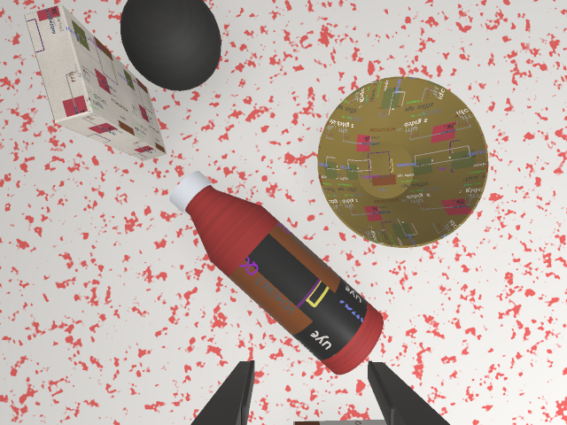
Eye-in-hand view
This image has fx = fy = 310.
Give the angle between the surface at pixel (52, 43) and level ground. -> 0 deg
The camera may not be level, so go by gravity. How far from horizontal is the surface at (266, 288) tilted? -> 23 deg
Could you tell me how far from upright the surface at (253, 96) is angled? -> 90 deg
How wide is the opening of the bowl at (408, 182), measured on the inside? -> 116 mm
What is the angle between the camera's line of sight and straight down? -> 1 deg
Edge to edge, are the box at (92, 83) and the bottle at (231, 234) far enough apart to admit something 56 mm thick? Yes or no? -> no
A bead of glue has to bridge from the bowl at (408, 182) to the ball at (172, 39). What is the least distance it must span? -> 90 mm
